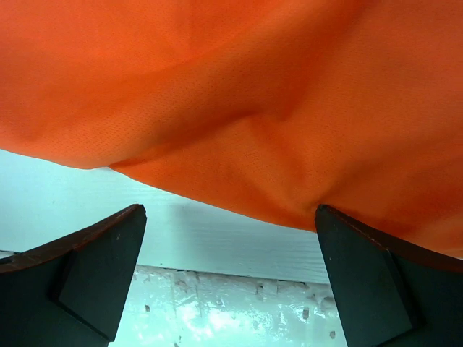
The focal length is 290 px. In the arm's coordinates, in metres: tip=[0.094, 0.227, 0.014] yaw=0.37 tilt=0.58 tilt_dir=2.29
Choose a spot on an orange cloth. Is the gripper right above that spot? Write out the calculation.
Orange cloth: at (268, 110)
Spot straight below the gripper: (231, 207)
Offset right in the image ≈ 0.018 m
Offset up in the image ≈ 0.052 m
Image right, in the arm's axes = (cos(yaw), sin(yaw)) = (cos(0.37), sin(0.37)) = (0.932, 0.362)
Image up, in the arm's axes = (-sin(yaw), cos(yaw)) = (-0.362, 0.932)
Move = offset right · image right + offset up · image up = 0.018 · (0.932, 0.362) + 0.052 · (-0.362, 0.932) = (-0.002, 0.055) m
Target = tip + move = (0.094, 0.227) + (-0.002, 0.055) = (0.092, 0.282) m
Distance to move = √((-0.002)² + 0.055²) = 0.055 m
Lined up (within 0.02 m)? 0.055 ≥ 0.02, so no
